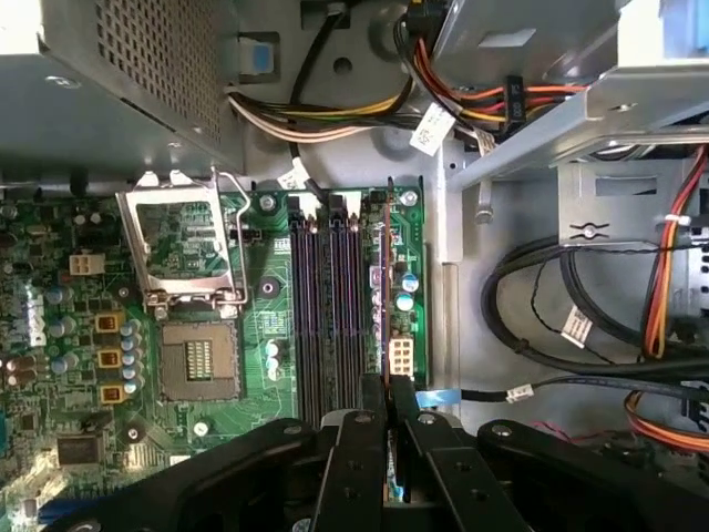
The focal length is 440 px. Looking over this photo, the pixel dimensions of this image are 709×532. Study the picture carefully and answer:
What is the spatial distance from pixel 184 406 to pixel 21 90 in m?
0.174

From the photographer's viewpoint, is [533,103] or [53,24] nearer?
[53,24]

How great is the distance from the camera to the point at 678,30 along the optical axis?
0.078 m

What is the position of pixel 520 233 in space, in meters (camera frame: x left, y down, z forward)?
(-0.090, -0.021, 0.239)

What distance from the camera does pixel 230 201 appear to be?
218 millimetres

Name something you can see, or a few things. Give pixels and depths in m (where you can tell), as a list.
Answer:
- ram [382,290]
- green motherboard [65,367]: 0.220 m
- metal case wall [450,277]: 0.240 m
- CPU socket [189,356]: 0.227 m

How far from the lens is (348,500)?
78mm

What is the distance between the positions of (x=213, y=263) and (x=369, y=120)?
107 mm

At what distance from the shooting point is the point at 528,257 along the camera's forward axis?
22.8 cm

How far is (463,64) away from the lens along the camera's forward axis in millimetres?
184

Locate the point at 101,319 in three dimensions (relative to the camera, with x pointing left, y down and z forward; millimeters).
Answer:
(129, 25, 221)

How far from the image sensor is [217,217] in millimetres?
202

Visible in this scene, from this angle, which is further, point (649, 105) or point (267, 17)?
point (267, 17)

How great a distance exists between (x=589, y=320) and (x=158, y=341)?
220mm

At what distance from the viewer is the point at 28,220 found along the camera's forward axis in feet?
0.730

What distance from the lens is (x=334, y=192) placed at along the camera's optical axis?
220 mm

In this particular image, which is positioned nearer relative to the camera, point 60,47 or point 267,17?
point 60,47

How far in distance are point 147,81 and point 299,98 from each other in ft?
0.383
